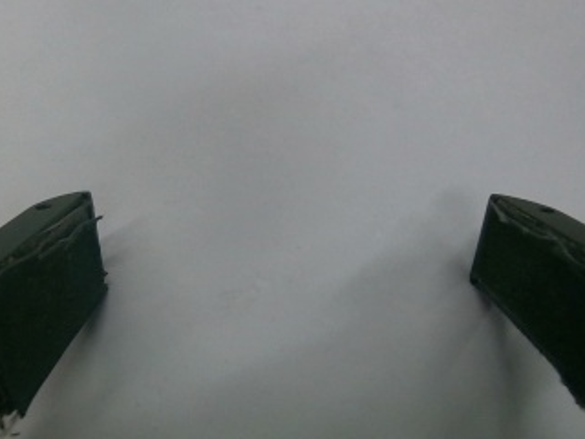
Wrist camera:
Between the spot at [467, 205] and the spot at [309, 390], the one lying at greater depth is the spot at [467, 205].
The range from the camera to the spot at [423, 302] is 10 centimetres.
The depth of the spot at [238, 92] is 12 centimetres.
The distance of the spot at [467, 205] from the spot at [282, 90] is about 6 centimetres.
Looking through the camera, the spot at [403, 75] is about 13 centimetres away.
From where the picture was taken, the spot at [342, 103] is about 12 centimetres away.
The scene depth at the spot at [282, 90] is 12 centimetres.
In the real scene, the spot at [403, 75] and the spot at [238, 92] are separated by 5 centimetres, point to point.
